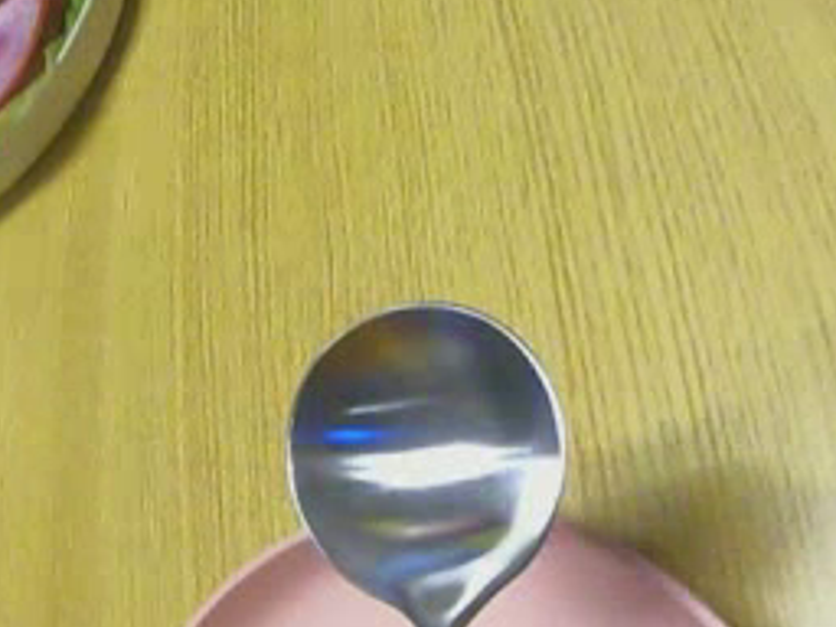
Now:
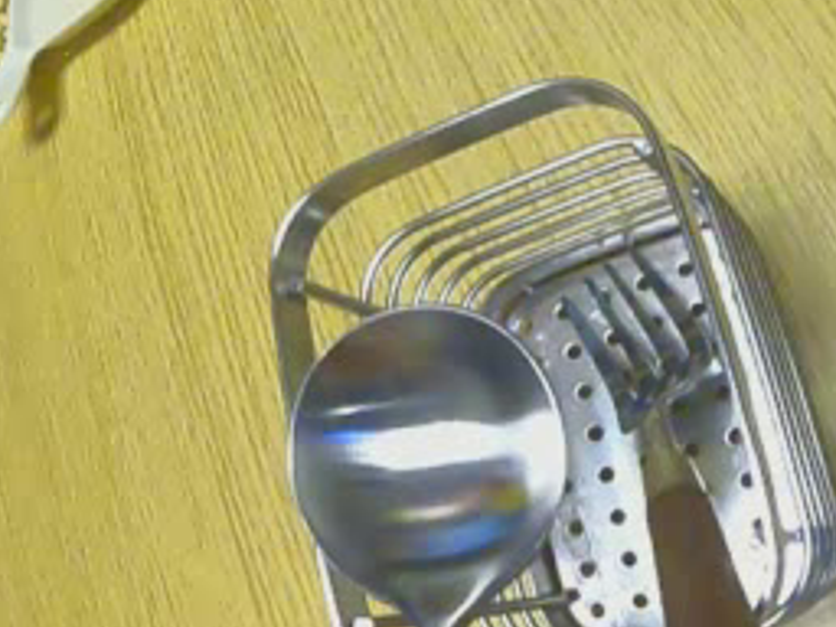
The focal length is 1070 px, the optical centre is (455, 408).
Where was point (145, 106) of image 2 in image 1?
out of view
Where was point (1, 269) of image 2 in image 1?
[308, 45]
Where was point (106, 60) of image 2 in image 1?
out of view
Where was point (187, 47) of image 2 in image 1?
out of view
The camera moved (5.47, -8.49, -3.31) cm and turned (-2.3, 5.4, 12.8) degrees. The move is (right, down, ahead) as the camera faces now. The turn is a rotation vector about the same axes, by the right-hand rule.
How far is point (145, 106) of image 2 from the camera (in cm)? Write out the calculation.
In image 1: out of view, so can't triangulate
Depth by eye ≈ 36.3 cm
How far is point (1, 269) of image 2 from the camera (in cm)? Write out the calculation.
In image 1: (308, 45)
Lens distortion: too large to triangulate
Depth by eye ≈ 38.7 cm
